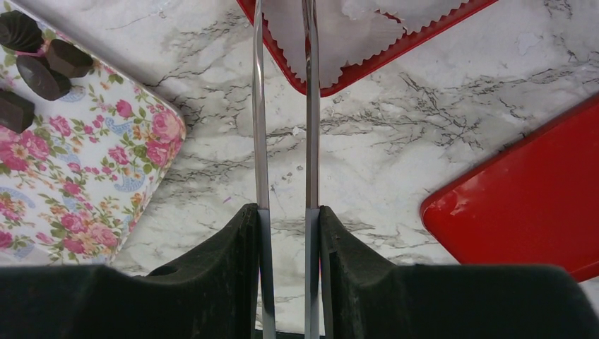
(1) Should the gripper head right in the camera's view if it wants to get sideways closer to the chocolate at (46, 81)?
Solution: no
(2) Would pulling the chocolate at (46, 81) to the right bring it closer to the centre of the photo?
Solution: yes
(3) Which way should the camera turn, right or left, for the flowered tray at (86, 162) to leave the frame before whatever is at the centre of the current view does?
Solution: right
